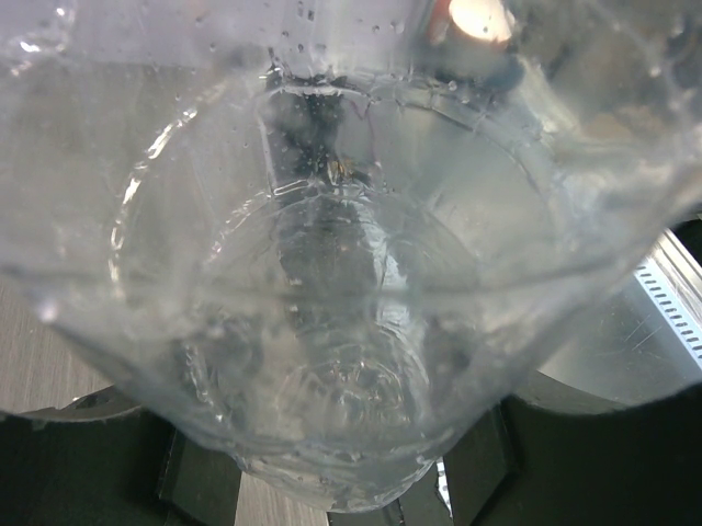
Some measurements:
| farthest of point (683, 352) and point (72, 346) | point (683, 352) |
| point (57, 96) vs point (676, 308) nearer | point (57, 96) |
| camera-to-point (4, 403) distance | 35 centimeters |
